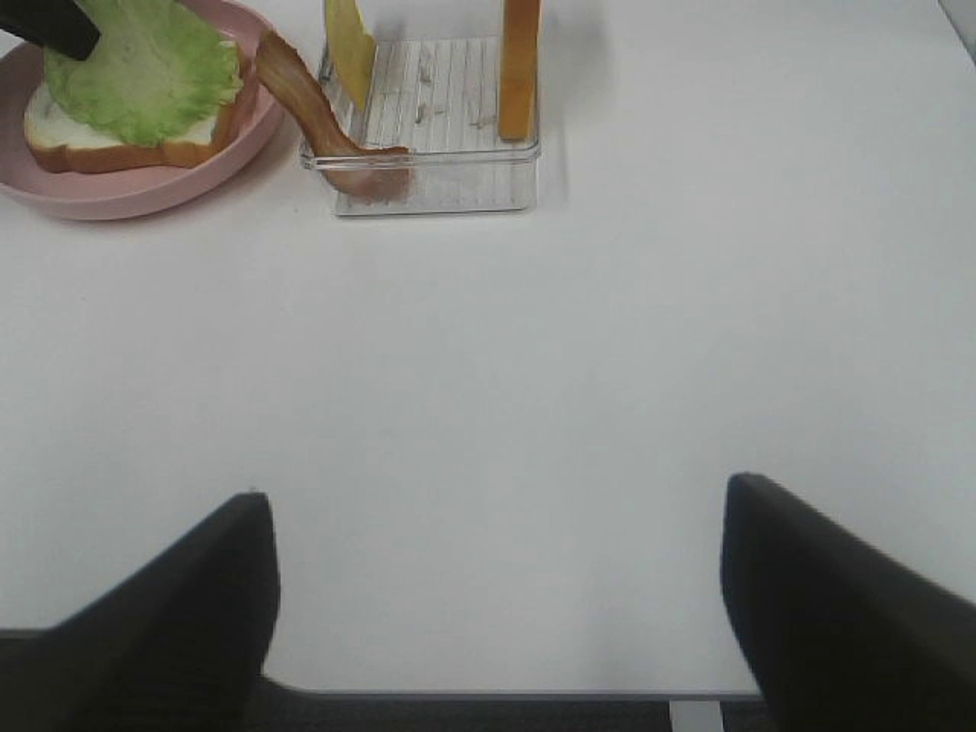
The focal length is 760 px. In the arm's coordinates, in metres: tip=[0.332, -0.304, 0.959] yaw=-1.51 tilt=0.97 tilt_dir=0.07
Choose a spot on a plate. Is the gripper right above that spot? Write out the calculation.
Plate: at (154, 197)
Where the gripper would land: (481, 731)
Gap right in the image ≈ -0.185 m
Gap up in the image ≈ 0.274 m
Image right, in the arm's axes = (cos(yaw), sin(yaw)) = (cos(-1.51), sin(-1.51)) = (0.061, -0.998)
Image up, in the arm's axes = (-sin(yaw), cos(yaw)) = (0.998, 0.061)
Move = gap right × image right + gap up × image up = -0.185 × (0.061, -0.998) + 0.274 × (0.998, 0.061) = (0.262, 0.201) m
New position = tip + move = (0.332, -0.304) + (0.262, 0.201) = (0.594, -0.103) m
Distance to move = √(0.262² + 0.201²) = 0.330 m
Lined up (within 0.02 m)? 0.330 ≥ 0.02, so no
